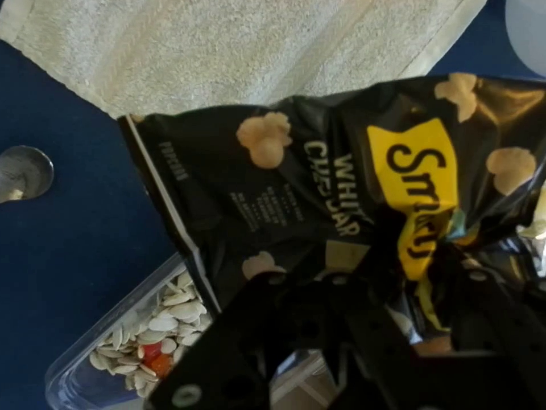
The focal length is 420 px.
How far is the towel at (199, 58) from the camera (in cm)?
27.7
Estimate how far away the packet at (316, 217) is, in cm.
13.4
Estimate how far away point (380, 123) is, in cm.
12.3
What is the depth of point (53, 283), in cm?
32.4
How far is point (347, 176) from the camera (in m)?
0.13
